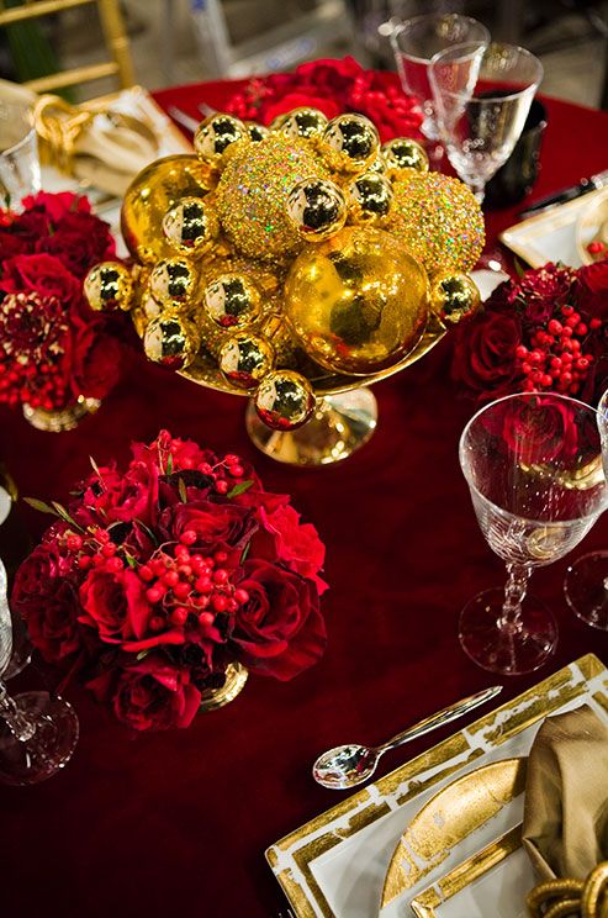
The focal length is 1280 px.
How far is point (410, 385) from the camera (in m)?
1.223
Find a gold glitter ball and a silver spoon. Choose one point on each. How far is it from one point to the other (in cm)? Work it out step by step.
Gold glitter ball: at (264, 195), depth: about 102.5 cm
Silver spoon: at (369, 756), depth: about 96.9 cm
Offset in the image plane: about 44.2 cm
Depth offset = 102.5 - 96.9 = 5.6 cm
Straight-line distance = sqrt(offset in the image plane^2 + depth offset^2) = sqrt(44.2^2 + 5.6^2) = 44.6 cm
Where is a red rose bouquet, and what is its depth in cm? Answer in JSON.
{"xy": [173, 581], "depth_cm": 88.3}
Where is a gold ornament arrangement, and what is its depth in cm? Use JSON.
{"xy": [296, 272], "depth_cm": 101.4}
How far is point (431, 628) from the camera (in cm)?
104.9
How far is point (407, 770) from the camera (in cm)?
95.8
